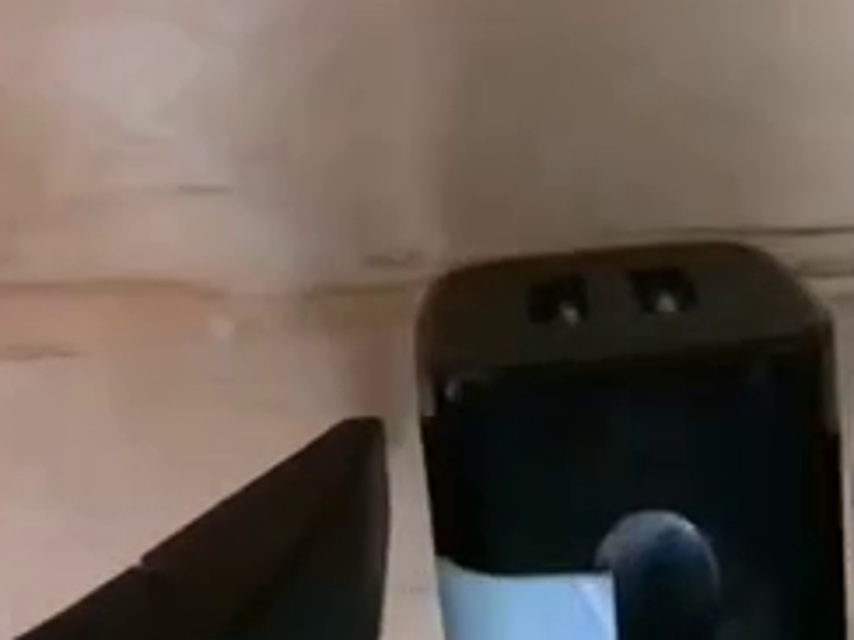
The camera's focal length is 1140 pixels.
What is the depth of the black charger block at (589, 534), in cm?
8.8
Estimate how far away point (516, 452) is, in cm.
8.5
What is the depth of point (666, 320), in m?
0.092
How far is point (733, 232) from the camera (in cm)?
11.3
